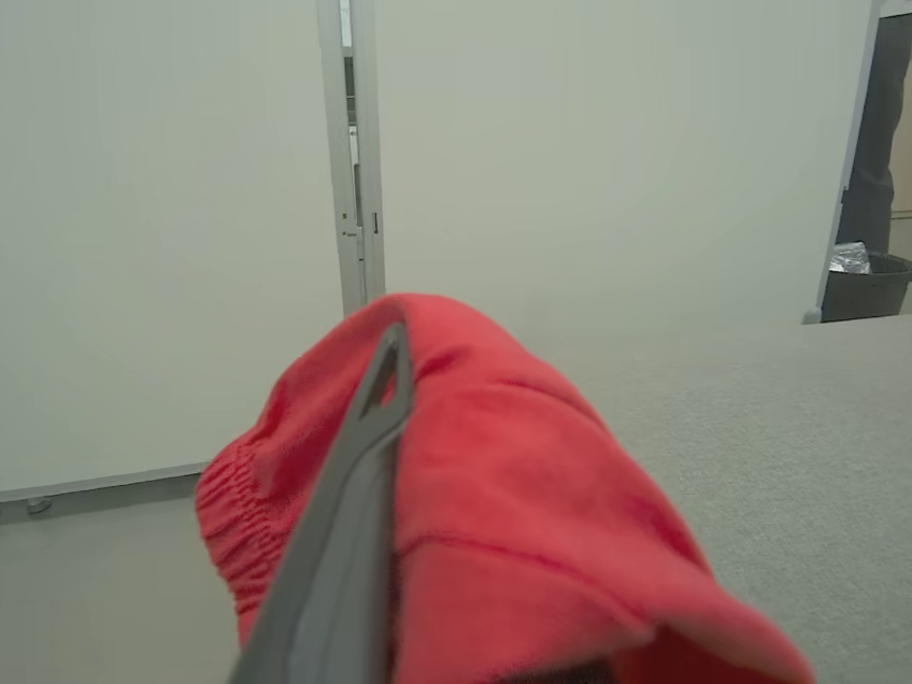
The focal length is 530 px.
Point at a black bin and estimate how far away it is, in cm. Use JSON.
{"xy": [860, 295], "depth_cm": 114.4}
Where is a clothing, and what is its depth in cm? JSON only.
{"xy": [865, 214], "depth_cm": 125.4}
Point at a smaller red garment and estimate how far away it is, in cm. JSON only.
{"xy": [555, 572], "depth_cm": 6.1}
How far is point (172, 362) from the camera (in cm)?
88.2
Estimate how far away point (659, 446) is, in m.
0.43
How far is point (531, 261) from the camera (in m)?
0.97
